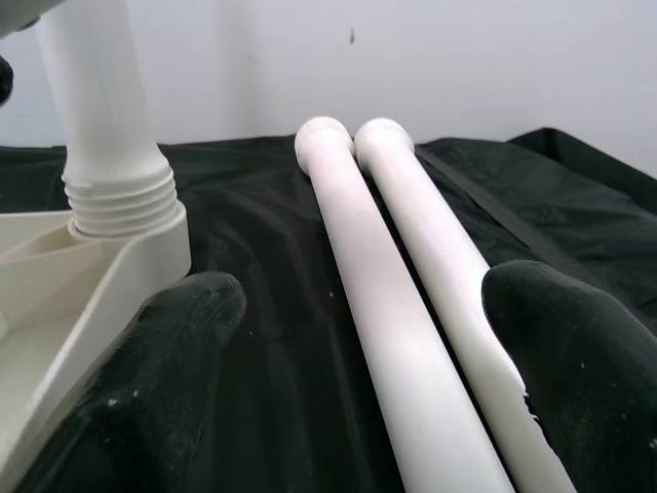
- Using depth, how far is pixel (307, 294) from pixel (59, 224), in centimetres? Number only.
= 14.1
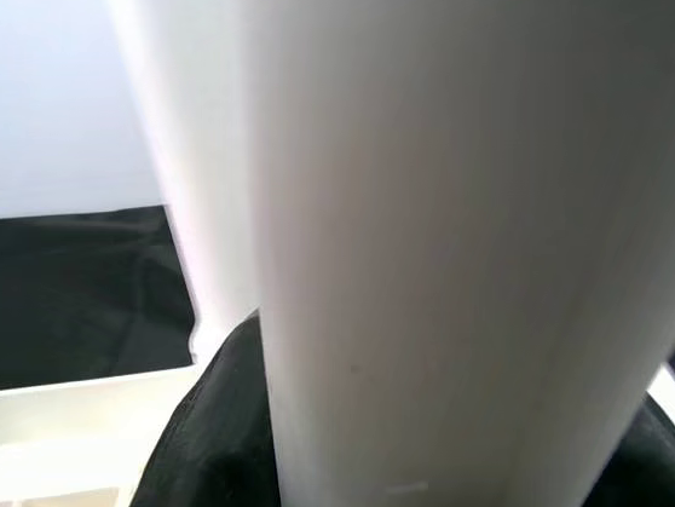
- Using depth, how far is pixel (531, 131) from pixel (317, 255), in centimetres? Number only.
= 3.4
